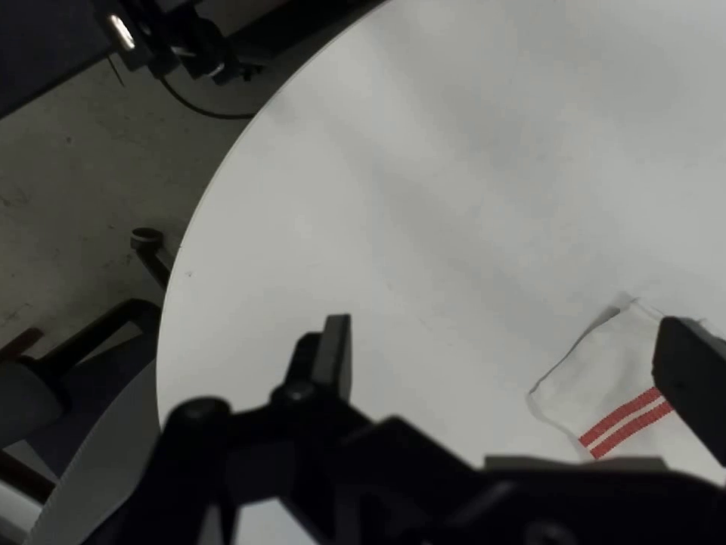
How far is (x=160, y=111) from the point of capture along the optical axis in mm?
1384

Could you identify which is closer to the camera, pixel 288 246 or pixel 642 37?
pixel 642 37

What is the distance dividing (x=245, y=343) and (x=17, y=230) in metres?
1.294

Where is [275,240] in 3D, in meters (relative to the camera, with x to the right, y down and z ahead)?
(-0.077, -0.029, 0.500)

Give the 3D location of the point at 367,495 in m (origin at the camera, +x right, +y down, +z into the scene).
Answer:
(0.001, 0.037, 0.093)

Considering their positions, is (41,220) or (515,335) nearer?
(515,335)

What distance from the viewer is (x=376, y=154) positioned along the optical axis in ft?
1.522

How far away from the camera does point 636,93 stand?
16.67 inches

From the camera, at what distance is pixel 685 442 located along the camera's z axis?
0.496 m

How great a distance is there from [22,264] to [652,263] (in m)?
1.609

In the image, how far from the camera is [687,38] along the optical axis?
407 millimetres

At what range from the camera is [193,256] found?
518 mm

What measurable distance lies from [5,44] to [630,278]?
47.6cm

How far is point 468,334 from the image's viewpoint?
50.2 centimetres

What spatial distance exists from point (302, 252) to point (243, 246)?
0.054 metres

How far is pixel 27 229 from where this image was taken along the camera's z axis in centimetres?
153.2

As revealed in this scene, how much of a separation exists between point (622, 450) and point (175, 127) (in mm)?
1243

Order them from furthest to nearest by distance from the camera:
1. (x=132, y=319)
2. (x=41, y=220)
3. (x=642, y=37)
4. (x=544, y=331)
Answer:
(x=41, y=220), (x=132, y=319), (x=544, y=331), (x=642, y=37)

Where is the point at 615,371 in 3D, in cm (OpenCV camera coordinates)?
(22.8, 8.9, 48.7)

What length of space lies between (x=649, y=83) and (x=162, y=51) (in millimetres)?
351

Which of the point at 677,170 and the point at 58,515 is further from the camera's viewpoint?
the point at 58,515

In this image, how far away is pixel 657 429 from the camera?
1.628 ft

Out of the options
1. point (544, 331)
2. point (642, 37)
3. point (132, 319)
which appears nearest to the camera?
point (642, 37)
